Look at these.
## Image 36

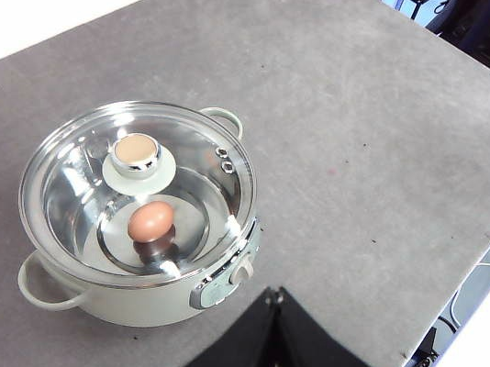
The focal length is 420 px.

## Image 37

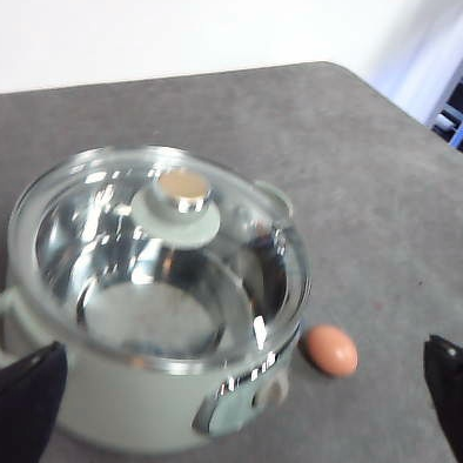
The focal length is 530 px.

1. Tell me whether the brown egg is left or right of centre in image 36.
left
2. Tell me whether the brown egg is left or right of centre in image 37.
right
